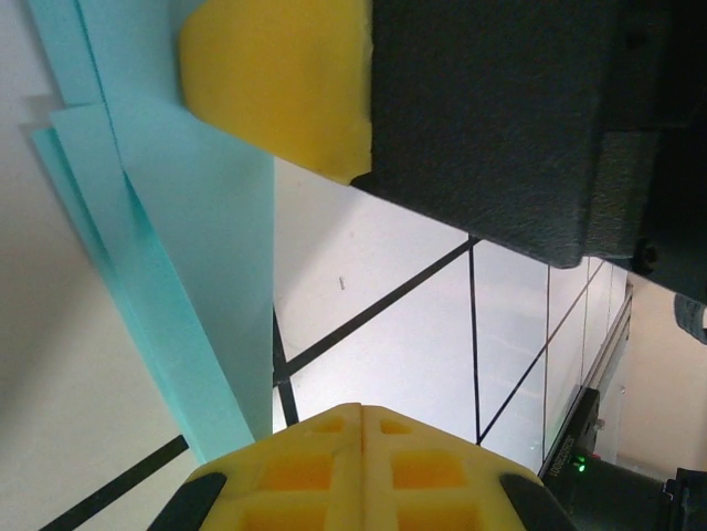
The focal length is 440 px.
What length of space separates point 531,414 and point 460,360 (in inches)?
5.00

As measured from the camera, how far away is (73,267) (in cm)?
6.7

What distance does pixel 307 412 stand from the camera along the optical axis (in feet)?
0.37

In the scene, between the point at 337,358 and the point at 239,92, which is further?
the point at 337,358

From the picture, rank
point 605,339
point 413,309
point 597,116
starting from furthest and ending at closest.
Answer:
point 605,339 → point 413,309 → point 597,116

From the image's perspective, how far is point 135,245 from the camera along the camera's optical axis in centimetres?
7.3

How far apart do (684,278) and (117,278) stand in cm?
9.0

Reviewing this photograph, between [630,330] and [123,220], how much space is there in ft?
2.16

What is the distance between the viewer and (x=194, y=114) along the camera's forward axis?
7.4cm

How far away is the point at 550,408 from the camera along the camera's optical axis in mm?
307

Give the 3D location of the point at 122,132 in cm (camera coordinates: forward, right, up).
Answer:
(6.9, -3.7, 2.2)

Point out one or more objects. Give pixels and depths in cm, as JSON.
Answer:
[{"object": "paper", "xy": [189, 256], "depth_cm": 8.1}]

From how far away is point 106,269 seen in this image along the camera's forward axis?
7.1 cm

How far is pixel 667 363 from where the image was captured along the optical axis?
0.56m

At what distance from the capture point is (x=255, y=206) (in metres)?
0.09

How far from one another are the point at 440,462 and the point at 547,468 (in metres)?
0.30

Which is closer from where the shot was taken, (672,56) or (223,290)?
(672,56)

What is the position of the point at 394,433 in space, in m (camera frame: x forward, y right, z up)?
(0.079, 0.008, -0.030)
